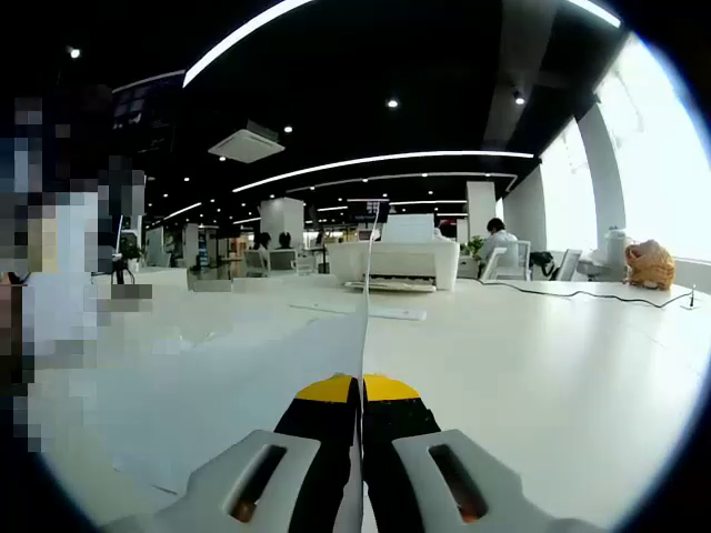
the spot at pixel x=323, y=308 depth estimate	20 inches
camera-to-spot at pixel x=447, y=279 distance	27 inches
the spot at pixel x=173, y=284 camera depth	62 inches
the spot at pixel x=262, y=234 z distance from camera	141 inches
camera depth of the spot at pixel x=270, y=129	115 inches
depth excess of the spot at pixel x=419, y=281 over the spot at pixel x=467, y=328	15 inches
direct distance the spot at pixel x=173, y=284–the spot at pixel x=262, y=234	84 inches
